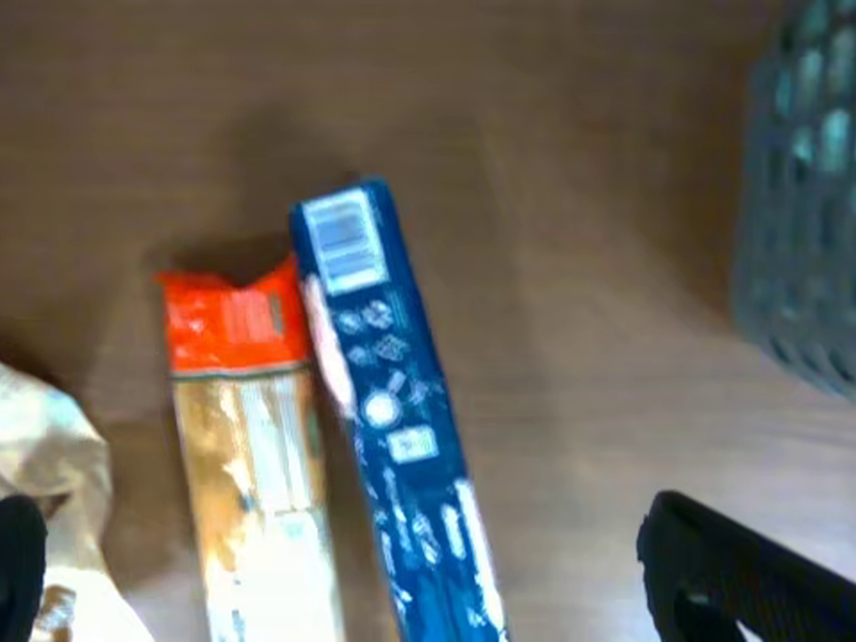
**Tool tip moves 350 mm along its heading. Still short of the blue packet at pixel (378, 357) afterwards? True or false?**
false

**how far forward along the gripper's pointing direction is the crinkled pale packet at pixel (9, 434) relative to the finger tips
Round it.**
20 cm

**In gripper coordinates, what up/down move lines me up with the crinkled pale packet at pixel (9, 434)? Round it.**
13 cm down

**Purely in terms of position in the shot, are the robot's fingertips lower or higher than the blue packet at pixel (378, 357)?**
lower

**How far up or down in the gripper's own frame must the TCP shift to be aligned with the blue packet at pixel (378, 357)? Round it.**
7 cm down

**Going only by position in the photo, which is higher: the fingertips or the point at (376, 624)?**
the fingertips

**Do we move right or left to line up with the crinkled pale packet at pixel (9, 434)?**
left

